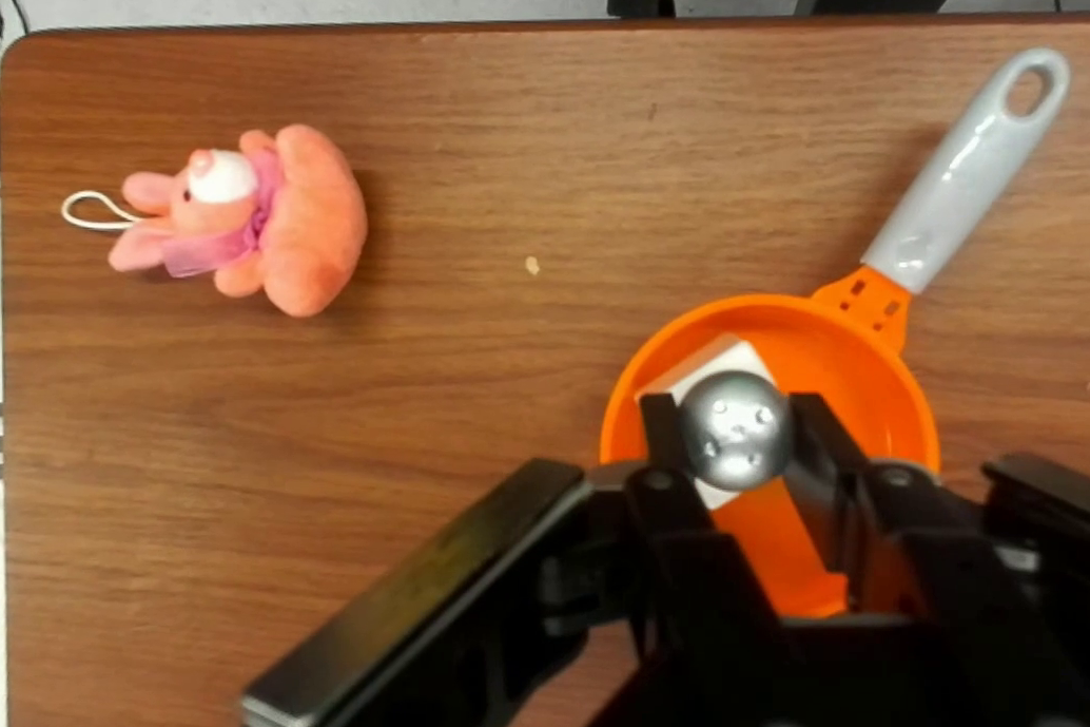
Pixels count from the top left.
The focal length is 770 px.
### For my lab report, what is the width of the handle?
1.9 cm

